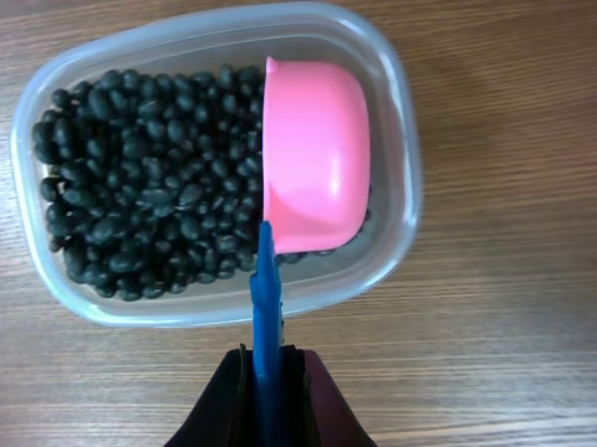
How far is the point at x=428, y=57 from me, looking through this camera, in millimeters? 220
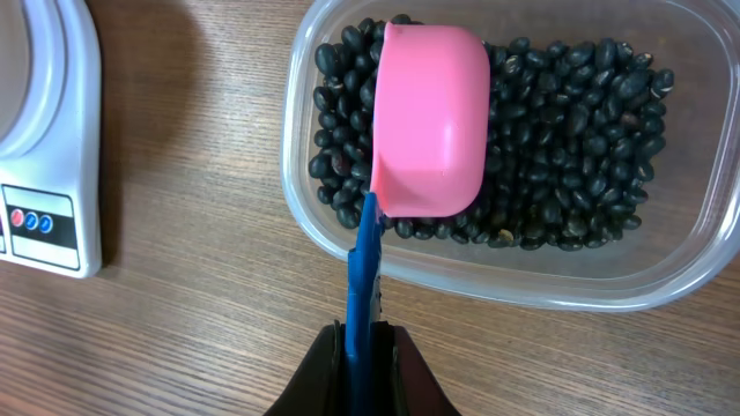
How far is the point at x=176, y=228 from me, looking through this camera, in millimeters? 258
